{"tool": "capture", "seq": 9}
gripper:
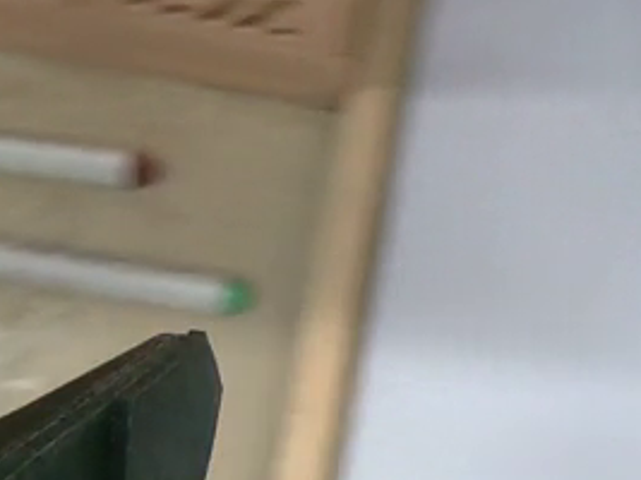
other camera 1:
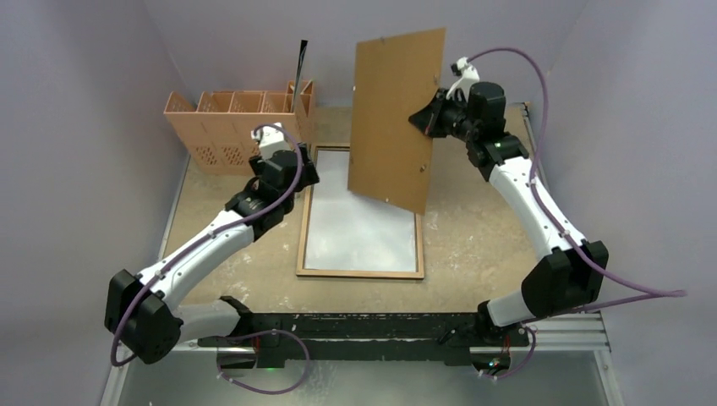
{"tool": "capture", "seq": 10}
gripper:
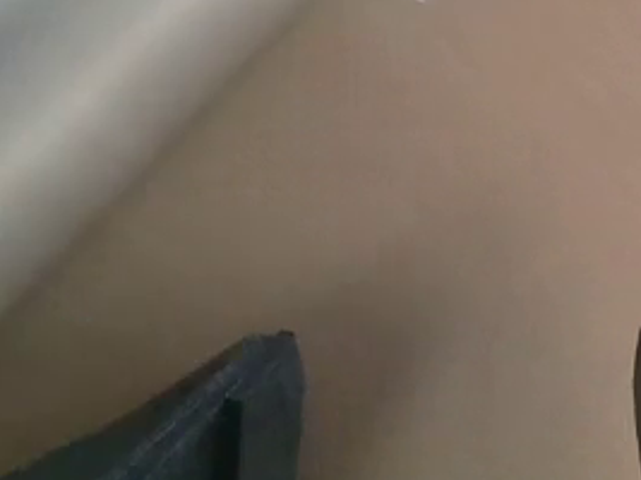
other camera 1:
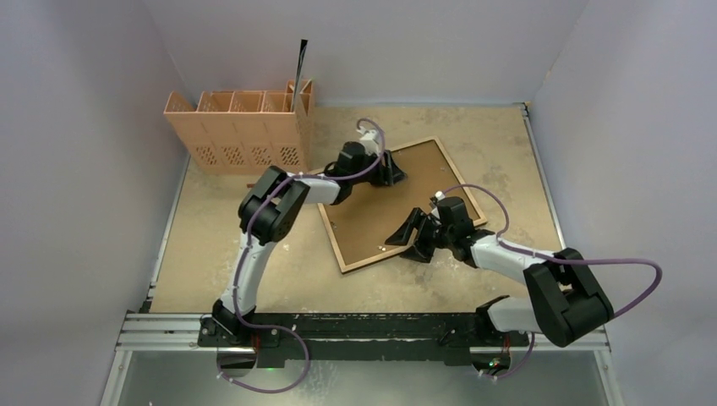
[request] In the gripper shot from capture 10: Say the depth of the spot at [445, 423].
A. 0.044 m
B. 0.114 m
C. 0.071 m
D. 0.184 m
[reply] D
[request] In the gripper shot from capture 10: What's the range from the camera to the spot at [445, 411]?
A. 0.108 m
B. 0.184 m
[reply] B
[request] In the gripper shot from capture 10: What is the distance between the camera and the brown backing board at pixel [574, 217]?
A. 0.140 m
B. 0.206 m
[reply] B
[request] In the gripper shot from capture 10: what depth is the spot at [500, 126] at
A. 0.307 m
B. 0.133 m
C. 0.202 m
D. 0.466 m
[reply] C
